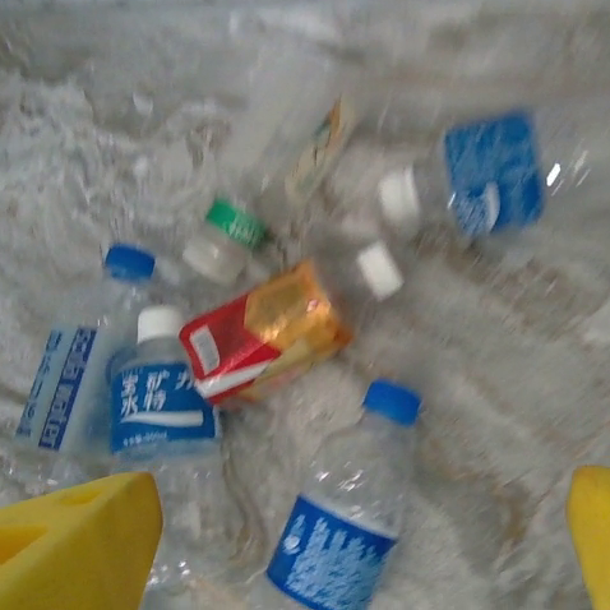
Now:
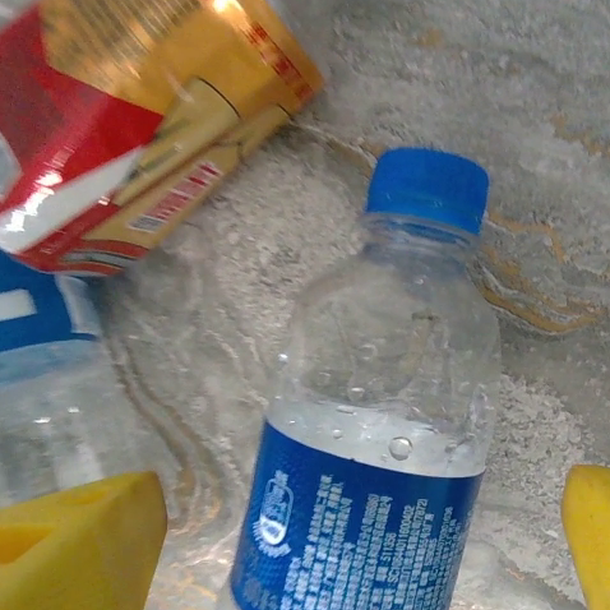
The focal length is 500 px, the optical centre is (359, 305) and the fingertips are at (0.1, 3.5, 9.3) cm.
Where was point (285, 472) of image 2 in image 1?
[304, 514]
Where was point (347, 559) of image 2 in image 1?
[322, 558]
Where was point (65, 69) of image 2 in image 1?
[249, 329]
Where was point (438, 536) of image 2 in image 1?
[365, 558]
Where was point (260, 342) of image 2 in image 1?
[302, 459]
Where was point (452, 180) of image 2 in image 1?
[401, 399]
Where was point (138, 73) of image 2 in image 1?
[277, 335]
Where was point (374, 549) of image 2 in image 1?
[334, 555]
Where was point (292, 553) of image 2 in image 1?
[300, 551]
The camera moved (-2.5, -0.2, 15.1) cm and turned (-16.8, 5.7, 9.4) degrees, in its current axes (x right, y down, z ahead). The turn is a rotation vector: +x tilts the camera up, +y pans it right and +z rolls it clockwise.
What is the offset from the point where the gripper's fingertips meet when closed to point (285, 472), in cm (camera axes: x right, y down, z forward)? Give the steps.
In image 1: (304, 514)
Lens distortion: small
With the camera's turn undone = (304, 514) rotated by (16.8, -5.7, -9.4) degrees = (280, 368)
Parallax in y = 368 − 472 = -104 px
Pixels from centre = 368 − 305 = 63 px
Depth = (focal length × move down − pixels from centre × move ahead) ÷ parallax = (500 × (-0.2) − 63 × 15.1) ÷ (-104) = (-100 − 951.3) ÷ (-104) = -1051.3 ÷ (-104) = 10.1 cm
Right of the camera = (x − centre x) × depth ÷ focal length = (285 − 359) × 10.1 ÷ 500 = -1.5 cm
Down from the camera = (y − centre y) × depth ÷ focal length = (472 − 305) × 10.1 ÷ 500 = 3.4 cm
From the fingertips = (right, down, depth) − fingertips = (-1.5, 3.4, 10.1) − (0.1, 3.5, 9.3) = (-1.6, -0.1, 0.8) cm
Would the fingertips close on that exact spot? maybe
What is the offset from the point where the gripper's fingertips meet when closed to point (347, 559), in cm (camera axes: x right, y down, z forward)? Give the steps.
In image 1: (322, 558)
Lens distortion: small
With the camera's turn undone = (322, 558) rotated by (16.8, -5.7, -9.4) degrees = (304, 401)
Parallax in y = 401 − 559 = -158 px
Pixels from centre = 401 − 305 = 96 px
Depth = (focal length × move down − pixels from centre × move ahead) ÷ parallax = (500 × (-0.2) − 96 × 15.1) ÷ (-158) = (-100 − 1449.6) ÷ (-158) = -1549.6 ÷ (-158) = 9.8 cm
Right of the camera = (x − centre x) × depth ÷ focal length = (347 − 359) × 9.8 ÷ 500 = -0.2 cm
Down from the camera = (y − centre y) × depth ÷ focal length = (559 − 305) × 9.8 ÷ 500 = 5.0 cm
From the fingertips = (right, down, depth) − fingertips = (-0.2, 5.0, 9.8) − (0.1, 3.5, 9.3) = (-0.3, 1.5, 0.5) cm
Would the fingertips close on that exact spot? maybe
